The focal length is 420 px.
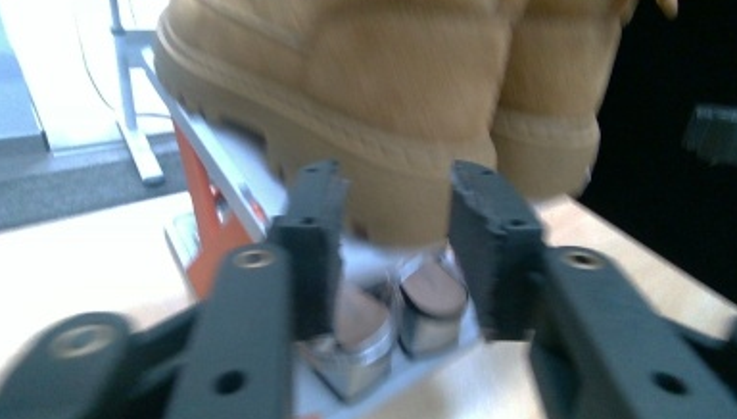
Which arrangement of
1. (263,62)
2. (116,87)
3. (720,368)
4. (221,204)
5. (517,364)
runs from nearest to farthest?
(720,368) < (263,62) < (221,204) < (517,364) < (116,87)

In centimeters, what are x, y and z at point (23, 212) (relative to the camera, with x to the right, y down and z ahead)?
(-100.1, 0.8, 119.9)

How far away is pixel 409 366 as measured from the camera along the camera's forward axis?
329 mm

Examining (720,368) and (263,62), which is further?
(263,62)

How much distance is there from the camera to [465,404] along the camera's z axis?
0.324 meters

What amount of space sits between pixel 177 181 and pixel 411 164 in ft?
4.722

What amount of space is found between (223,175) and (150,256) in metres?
0.215

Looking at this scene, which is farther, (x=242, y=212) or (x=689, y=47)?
(x=689, y=47)

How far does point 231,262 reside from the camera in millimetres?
74

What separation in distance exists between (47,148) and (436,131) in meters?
1.687

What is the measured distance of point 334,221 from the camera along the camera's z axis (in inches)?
3.57

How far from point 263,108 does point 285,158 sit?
27 millimetres

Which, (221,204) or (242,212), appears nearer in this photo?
(242,212)

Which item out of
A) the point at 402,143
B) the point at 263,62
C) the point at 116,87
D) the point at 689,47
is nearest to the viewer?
the point at 402,143

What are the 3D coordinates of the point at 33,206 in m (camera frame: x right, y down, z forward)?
(-0.992, -0.009, 1.221)

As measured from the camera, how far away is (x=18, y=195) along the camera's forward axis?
1.243 metres

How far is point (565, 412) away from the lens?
0.066 metres

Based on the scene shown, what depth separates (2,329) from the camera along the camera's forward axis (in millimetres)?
297

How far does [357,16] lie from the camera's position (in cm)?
16.5

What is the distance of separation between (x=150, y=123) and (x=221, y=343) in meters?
1.886

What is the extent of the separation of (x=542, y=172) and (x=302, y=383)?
0.717ft

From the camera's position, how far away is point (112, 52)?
1.402 meters

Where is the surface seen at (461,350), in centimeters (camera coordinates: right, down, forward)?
(7.9, 12.0, 35.5)
